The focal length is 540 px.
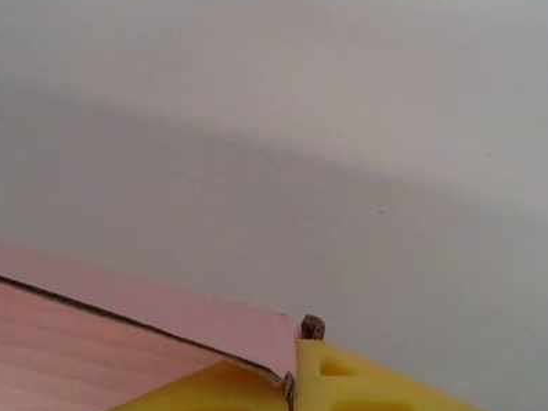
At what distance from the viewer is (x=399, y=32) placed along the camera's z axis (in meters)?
0.258

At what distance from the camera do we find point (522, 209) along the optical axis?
22.3 centimetres

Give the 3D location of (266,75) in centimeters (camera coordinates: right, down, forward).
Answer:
(-0.3, -6.1, 24.9)

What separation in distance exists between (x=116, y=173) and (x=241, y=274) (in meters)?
0.070

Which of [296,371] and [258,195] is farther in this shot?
[258,195]

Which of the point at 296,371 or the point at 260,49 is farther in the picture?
the point at 260,49

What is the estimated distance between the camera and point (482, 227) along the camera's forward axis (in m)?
0.221

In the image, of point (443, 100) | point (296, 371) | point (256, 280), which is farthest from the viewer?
point (443, 100)

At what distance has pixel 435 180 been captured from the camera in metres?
0.229

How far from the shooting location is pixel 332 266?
215 mm

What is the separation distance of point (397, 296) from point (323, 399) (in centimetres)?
14.4

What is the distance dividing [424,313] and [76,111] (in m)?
0.172

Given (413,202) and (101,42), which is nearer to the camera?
(413,202)

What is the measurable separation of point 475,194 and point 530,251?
3.1 cm

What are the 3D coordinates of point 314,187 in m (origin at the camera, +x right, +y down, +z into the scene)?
(0.017, -0.008, 0.228)

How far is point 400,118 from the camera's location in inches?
9.45

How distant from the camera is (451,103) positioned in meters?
0.243

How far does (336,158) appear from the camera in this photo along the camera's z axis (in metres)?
0.233

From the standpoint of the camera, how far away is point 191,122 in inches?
9.45

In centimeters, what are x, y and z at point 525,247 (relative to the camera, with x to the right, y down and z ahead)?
(10.1, 1.7, 21.8)

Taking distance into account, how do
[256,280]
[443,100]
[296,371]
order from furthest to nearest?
[443,100]
[256,280]
[296,371]

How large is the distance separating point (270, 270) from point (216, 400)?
142 mm

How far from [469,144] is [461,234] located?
0.140 feet
